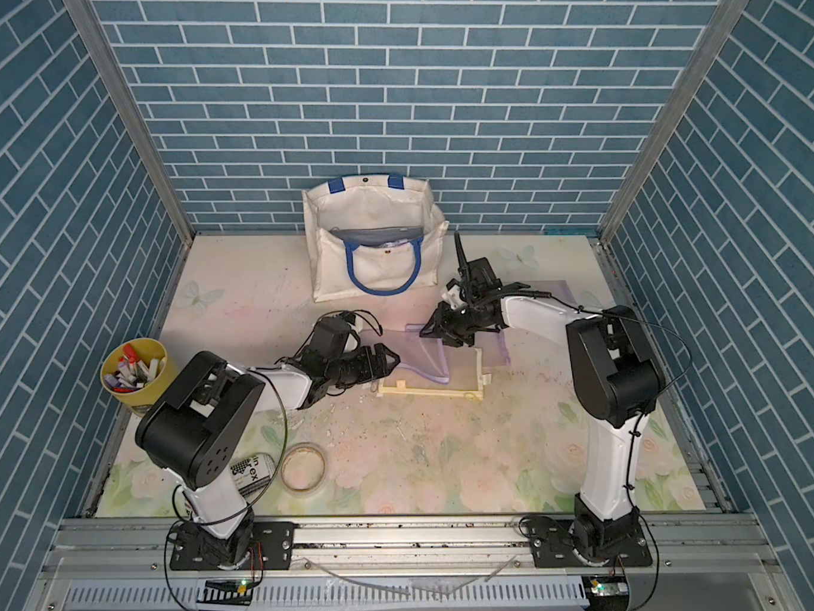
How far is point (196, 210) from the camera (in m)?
1.214
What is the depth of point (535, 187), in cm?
114.9
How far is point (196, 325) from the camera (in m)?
1.046
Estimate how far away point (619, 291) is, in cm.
115.8
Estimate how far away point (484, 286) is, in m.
0.828
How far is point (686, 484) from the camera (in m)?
0.828
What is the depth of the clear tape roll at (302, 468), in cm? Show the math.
Edge pixels: (278, 468), (327, 468)
Actual span ≈ 9.2 cm
Span in pixels = 327 − 278 = 49 px
Focal length ≈ 440 px
Distance from the camera = focal length × actual span ÷ span in pixels = 440 × 9.2 ÷ 49 = 82.6 cm
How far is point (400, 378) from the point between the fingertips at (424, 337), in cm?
10.5
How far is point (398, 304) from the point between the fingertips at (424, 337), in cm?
12.9
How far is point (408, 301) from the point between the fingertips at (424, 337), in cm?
12.9
